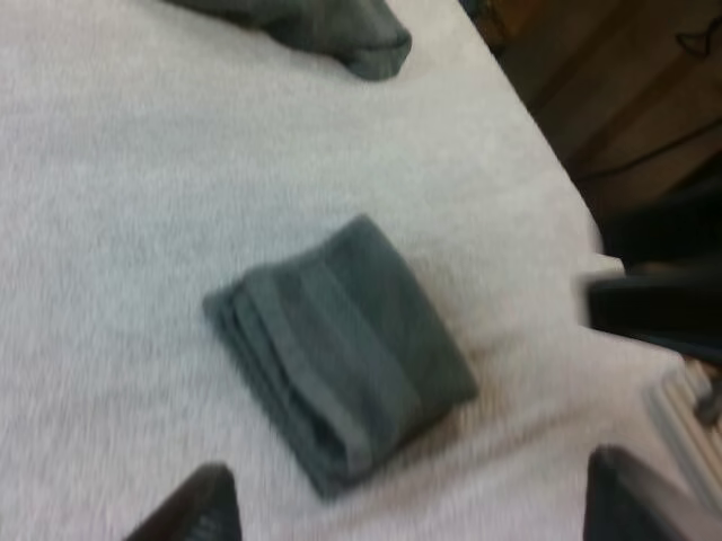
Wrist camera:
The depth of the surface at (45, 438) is thirty-one centimetres.
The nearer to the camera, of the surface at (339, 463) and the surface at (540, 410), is the surface at (339, 463).
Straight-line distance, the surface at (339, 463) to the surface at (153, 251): sixteen centimetres.
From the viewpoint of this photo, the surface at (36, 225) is thirty-six centimetres away.
